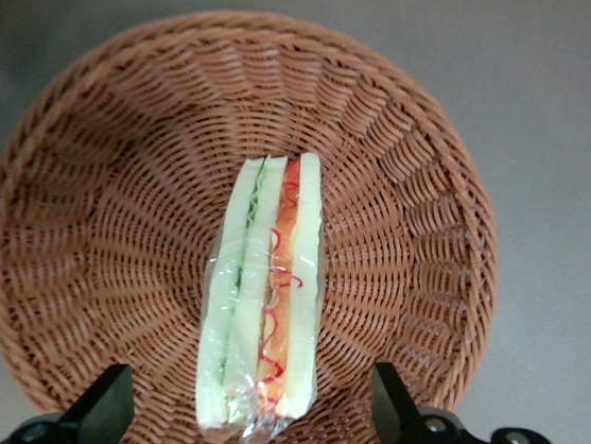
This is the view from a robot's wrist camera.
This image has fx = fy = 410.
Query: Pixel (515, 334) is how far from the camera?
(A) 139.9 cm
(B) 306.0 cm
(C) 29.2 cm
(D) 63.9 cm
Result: C
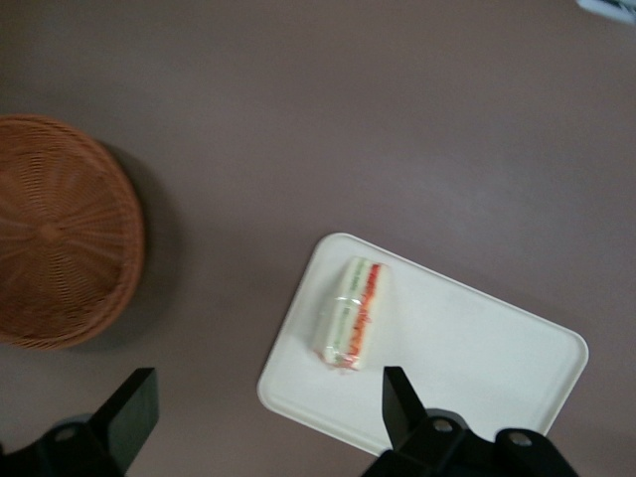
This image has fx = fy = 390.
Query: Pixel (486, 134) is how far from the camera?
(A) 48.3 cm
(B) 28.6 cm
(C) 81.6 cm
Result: A
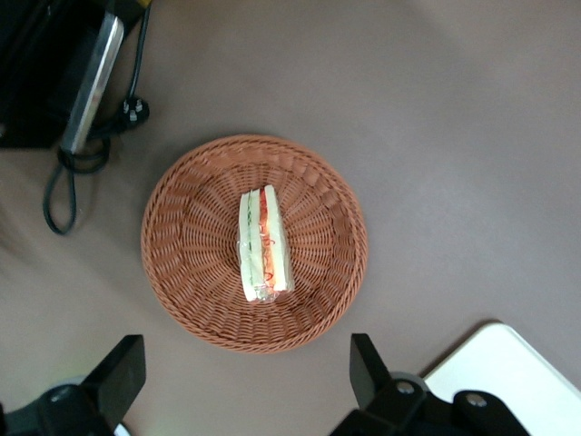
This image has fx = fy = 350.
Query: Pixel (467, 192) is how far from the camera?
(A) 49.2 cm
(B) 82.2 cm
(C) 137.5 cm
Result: A
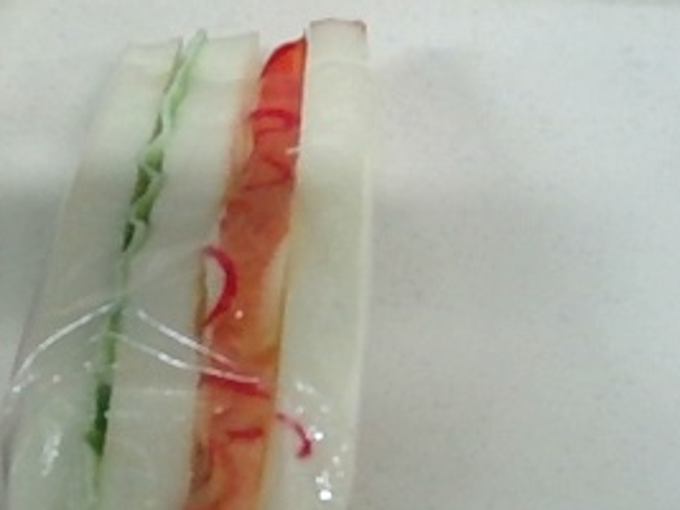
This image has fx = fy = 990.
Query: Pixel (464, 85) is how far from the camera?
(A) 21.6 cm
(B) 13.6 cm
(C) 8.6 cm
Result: A
